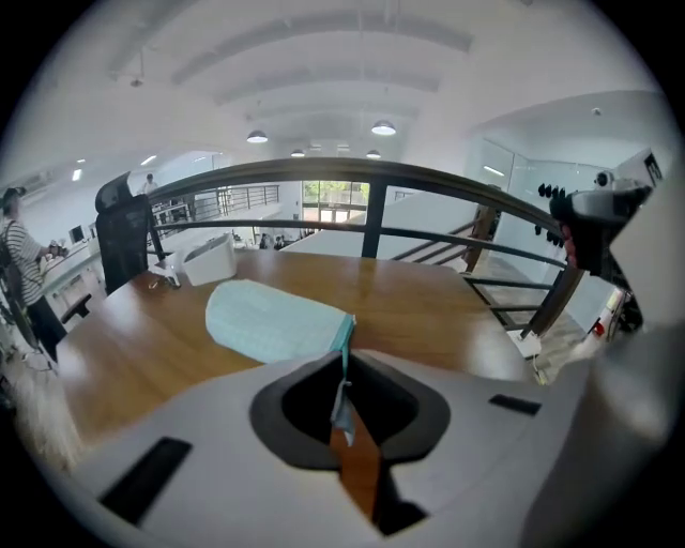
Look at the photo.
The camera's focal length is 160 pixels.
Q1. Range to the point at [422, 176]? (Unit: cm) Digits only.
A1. 44.0

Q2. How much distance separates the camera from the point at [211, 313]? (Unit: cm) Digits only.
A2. 16.9

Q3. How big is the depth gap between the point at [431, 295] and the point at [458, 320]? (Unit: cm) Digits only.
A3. 6.4

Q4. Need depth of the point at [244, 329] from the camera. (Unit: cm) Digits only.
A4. 17.1

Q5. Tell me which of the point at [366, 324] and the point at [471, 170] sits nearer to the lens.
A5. point at [366, 324]

